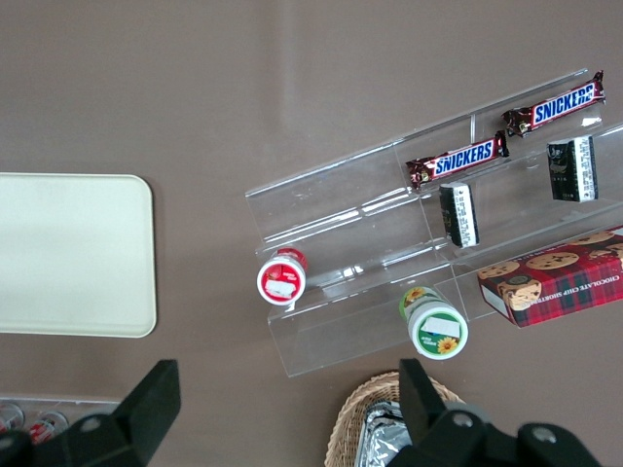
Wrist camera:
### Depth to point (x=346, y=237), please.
Approximately 57.5 centimeters.

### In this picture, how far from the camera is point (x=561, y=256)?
Estimated at 39.4 centimeters.

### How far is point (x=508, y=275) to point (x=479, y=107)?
Close to 26.6 centimeters.

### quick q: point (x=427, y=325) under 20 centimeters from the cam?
no

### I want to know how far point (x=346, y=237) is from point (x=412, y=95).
Roughly 22.3 centimeters.

